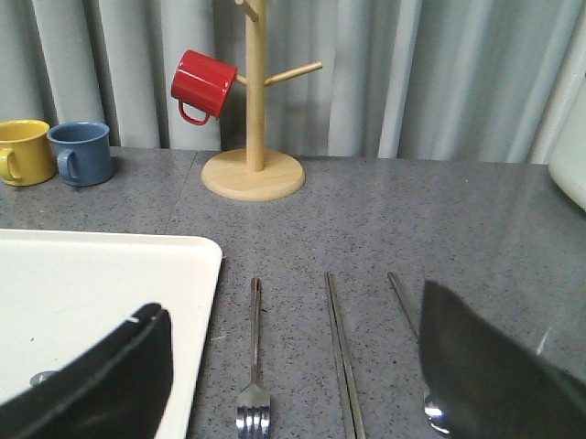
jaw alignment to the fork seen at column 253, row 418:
1 inch to the left, 7 inches down
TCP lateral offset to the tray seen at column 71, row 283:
9 inches to the left
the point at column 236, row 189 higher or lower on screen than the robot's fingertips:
higher
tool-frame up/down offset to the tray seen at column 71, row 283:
6 inches down
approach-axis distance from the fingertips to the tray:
11 inches
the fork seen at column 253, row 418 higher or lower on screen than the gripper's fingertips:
lower
